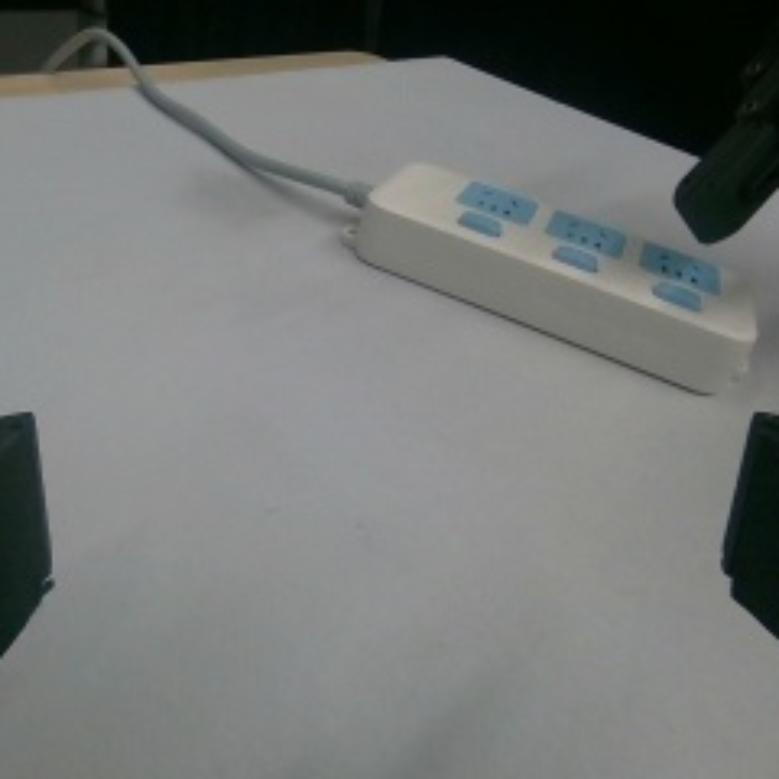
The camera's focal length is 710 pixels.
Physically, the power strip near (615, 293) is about 16.2 centimetres in length.
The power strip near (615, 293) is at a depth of 27.6 centimetres.
